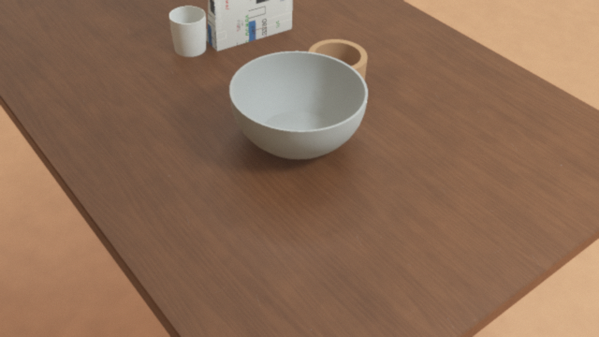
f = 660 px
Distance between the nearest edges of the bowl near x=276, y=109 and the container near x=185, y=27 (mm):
174
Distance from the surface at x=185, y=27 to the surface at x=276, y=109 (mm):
223
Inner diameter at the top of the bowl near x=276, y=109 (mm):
188
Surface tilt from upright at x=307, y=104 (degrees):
48
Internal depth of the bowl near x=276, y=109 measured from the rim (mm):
82
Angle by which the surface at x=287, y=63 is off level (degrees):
84
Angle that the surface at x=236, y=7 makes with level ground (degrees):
90
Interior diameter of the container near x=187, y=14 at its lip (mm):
58
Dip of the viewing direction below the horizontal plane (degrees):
42
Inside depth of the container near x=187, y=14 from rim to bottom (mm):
59
